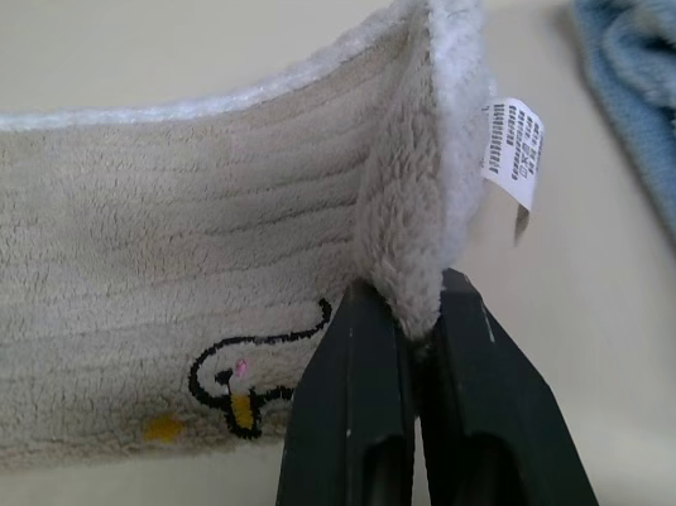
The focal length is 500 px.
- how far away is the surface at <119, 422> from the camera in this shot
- 9.9 cm
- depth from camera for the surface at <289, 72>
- 15.7 cm
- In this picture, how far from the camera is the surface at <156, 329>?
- 10.8 cm
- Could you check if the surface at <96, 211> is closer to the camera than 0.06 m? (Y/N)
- N
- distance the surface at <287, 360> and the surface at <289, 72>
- 9.7 cm
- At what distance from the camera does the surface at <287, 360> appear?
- 10.0 cm
